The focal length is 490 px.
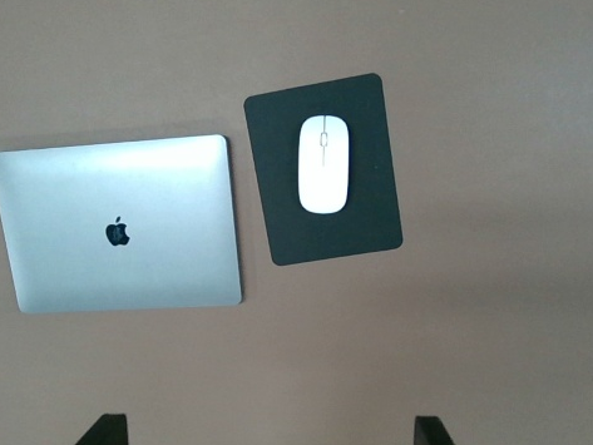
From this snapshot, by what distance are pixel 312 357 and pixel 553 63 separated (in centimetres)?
45.2

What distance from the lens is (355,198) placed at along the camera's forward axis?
592mm

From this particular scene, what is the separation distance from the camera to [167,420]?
0.655m

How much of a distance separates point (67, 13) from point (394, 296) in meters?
0.520

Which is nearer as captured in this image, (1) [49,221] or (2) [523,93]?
(2) [523,93]

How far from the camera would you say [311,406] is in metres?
0.635

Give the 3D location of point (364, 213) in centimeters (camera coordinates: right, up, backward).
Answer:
(8.3, 1.0, -59.4)

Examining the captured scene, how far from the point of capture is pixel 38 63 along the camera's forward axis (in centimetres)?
60.1

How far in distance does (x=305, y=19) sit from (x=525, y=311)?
1.446 feet

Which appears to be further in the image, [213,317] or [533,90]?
[213,317]

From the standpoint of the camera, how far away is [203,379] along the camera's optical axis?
25.27 inches

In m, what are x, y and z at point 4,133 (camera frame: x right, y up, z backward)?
(-0.366, 0.111, -0.617)

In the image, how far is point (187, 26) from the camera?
0.582 meters

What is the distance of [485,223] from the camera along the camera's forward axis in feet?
1.918

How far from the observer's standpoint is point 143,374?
0.648m

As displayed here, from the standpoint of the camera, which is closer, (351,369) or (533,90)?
(533,90)

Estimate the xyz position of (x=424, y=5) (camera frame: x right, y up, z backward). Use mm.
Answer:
(143, 242, -558)

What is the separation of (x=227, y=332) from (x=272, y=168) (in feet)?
0.725

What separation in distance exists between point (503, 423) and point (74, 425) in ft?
1.935

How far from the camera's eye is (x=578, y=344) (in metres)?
0.595

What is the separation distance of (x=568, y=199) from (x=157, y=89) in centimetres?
50.7
